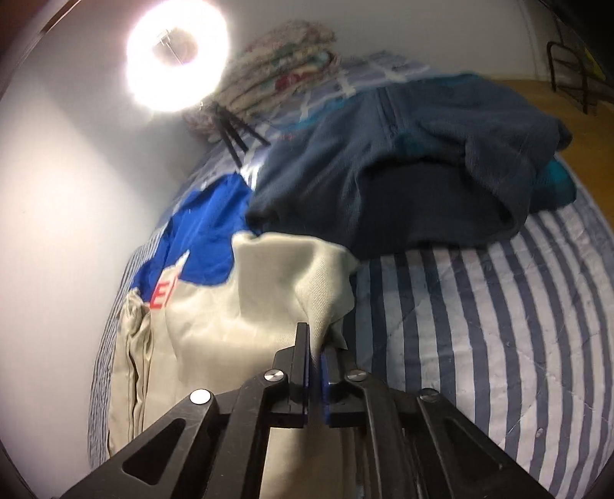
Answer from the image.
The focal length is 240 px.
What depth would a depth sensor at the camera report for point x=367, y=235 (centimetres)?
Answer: It's 16.8 centimetres away.
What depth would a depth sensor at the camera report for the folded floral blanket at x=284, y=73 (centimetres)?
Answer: Looks like 67.2 centimetres.
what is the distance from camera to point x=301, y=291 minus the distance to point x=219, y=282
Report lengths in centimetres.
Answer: Looks like -11.3 centimetres.
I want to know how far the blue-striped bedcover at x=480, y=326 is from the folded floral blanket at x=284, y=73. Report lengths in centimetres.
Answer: Roughly 96.0 centimetres.
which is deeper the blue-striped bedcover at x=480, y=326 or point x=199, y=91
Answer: point x=199, y=91
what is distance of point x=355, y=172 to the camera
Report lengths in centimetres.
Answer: Approximately 15.8 centimetres.
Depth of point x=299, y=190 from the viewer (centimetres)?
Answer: It's about 18.1 centimetres away.
